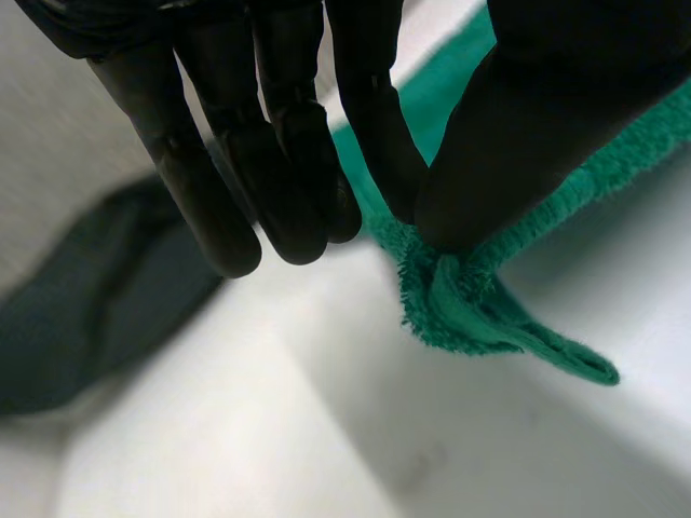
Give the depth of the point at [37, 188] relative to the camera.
About 0.563 metres.
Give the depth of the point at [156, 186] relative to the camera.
About 0.404 metres.
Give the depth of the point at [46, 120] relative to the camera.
About 0.547 metres.
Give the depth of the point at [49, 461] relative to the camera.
About 0.412 metres.
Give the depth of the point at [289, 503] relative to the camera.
About 0.215 metres.
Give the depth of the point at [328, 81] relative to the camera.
About 0.694 metres.
